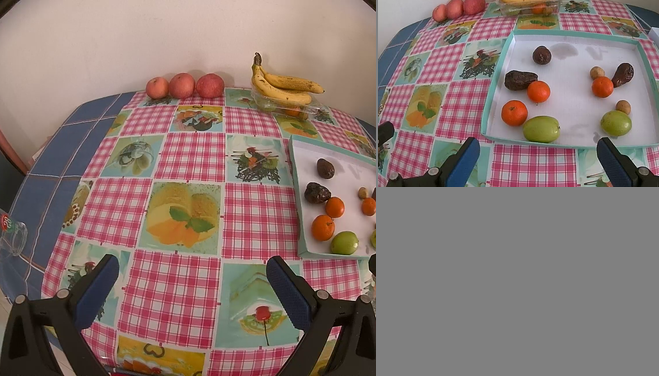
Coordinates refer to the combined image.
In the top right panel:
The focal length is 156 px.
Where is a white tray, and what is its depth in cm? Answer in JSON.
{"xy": [649, 74], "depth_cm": 24.5}
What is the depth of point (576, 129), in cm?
22.7
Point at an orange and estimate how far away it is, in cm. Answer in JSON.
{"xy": [514, 112], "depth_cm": 21.5}
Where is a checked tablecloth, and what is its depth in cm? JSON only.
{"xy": [533, 175], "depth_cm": 19.6}
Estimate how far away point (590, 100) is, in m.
0.248
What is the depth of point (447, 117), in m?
0.255
